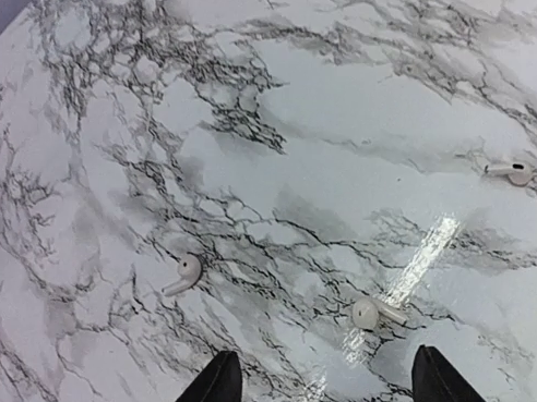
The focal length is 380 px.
The arm's lateral step to align the jaws with the white earbud at x=189, y=265 is 8 centimetres left.
The remaining forward travel before the fingers are even with the white earbud at x=189, y=265 is 11 centimetres.
